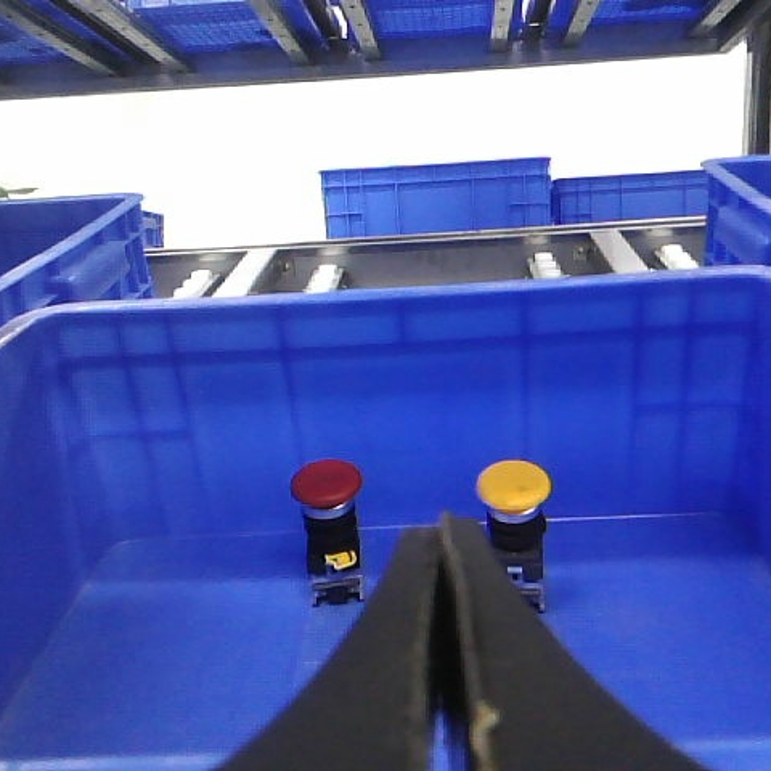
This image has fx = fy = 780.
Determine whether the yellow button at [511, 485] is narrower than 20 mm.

No

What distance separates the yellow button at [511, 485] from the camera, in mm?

Maybe 393 mm.

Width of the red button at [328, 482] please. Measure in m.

0.04 m or so.

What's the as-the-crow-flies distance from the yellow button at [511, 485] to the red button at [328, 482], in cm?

Roughly 10 cm in a straight line.

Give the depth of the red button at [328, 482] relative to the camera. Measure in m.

The camera is 0.41 m from the red button at [328, 482].

